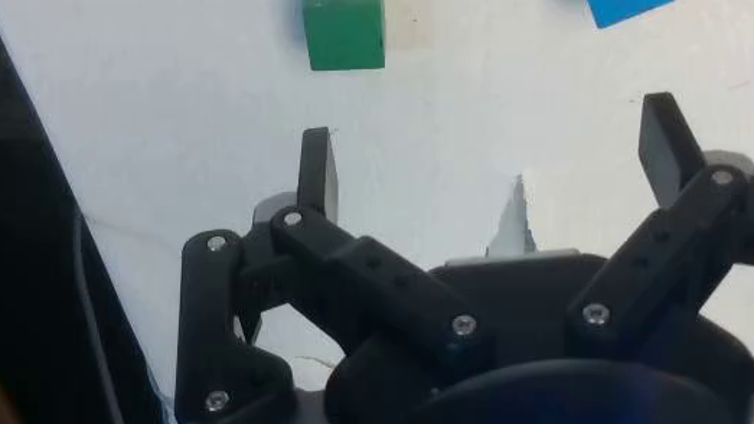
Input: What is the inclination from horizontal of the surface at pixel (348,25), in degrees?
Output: Around 2°.
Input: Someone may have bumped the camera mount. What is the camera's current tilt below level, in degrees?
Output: Around 46°.
